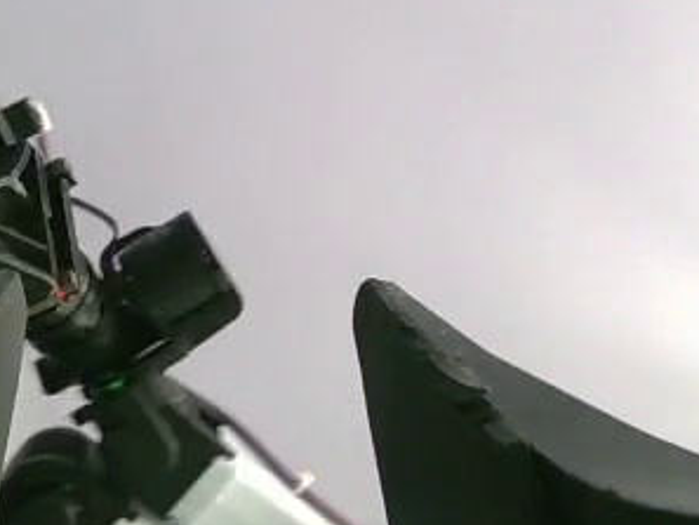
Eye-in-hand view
I'm wondering how far point (676, 427) is from point (97, 246). Measure in cm. Tell me briefly.
That's roughly 59.0 cm.
What's the camera depth reading for point (191, 180), in cm? Tell me briefly.
Roughly 84.5 cm from the viewpoint.
Which is closer: point (92, 460), point (676, 427)? Tell me briefly.
Going with point (92, 460).
From the camera, how far is point (671, 100), in cm? Tell me briefly.
The camera is 92.3 cm from point (671, 100).
How distant is point (671, 100) from point (92, 460), in cm? Tell me briefly.
Roughly 66.0 cm in a straight line.
